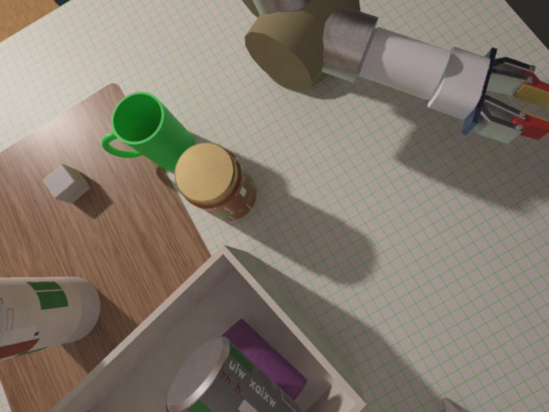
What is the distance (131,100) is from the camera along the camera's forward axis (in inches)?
17.31

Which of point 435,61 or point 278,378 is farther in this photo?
point 278,378

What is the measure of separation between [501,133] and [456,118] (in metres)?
0.16

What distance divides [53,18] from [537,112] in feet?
2.49

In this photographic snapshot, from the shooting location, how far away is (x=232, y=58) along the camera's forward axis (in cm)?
54.5

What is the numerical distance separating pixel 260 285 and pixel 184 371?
0.343 feet

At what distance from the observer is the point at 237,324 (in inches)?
16.41

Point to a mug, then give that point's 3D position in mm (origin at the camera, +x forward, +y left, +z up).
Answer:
[141, 124], at (485, 181, 110)

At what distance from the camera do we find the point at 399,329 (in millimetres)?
444

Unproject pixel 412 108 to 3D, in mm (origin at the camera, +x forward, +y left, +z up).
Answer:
(494, -190, 135)

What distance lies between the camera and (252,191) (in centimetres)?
46.9

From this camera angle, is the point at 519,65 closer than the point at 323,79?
Yes

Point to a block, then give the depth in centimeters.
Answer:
[66, 184], 50.1 centimeters

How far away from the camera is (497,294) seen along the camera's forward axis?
437mm

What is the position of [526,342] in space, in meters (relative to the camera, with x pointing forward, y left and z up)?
(0.423, -0.297, -0.162)

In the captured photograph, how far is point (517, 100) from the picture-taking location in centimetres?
47.7

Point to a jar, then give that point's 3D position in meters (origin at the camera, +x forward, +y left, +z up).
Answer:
[215,181], at (0.385, 0.064, 0.026)

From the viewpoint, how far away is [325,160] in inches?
19.55

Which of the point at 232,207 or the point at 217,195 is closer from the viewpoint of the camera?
the point at 217,195

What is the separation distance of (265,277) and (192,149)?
17.4 centimetres
